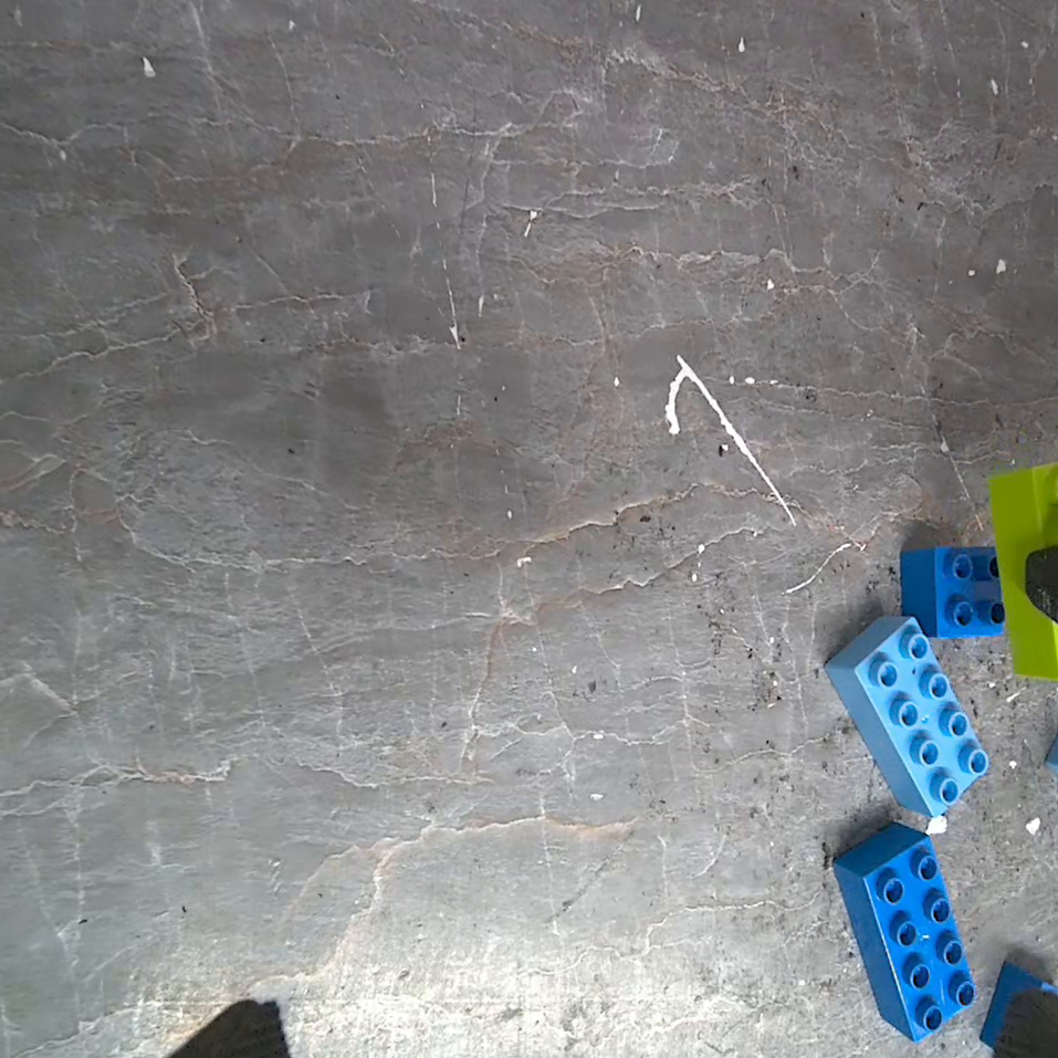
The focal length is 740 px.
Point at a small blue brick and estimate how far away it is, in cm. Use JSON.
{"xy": [889, 875], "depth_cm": 26.0}
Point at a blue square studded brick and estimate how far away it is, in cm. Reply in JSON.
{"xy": [947, 576], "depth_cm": 27.0}
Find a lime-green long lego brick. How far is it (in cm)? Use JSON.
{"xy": [1051, 502], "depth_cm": 22.8}
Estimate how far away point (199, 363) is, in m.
0.21
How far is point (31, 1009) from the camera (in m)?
0.19
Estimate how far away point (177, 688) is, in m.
0.20
